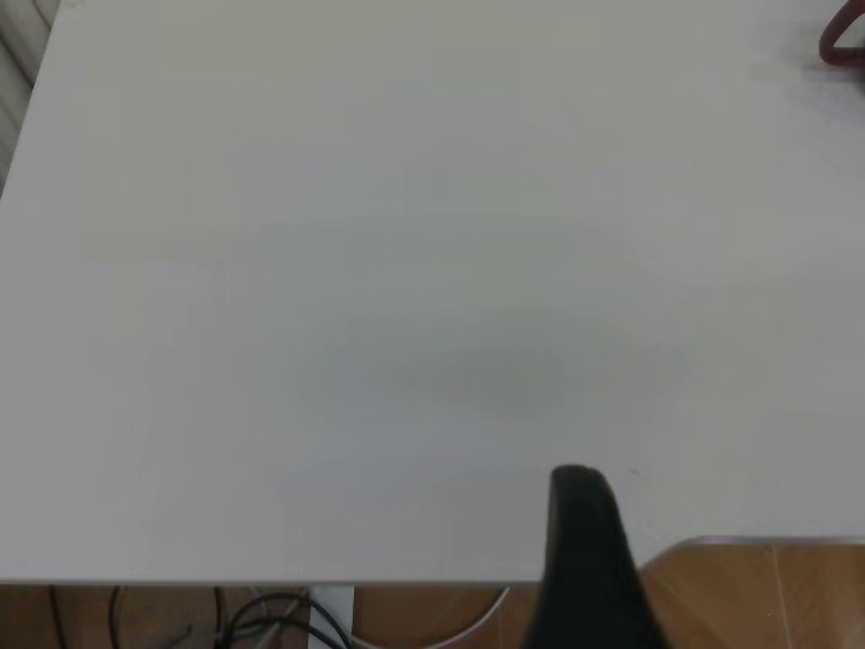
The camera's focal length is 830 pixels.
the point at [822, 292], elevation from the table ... 0 inches.
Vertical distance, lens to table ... 18 inches.
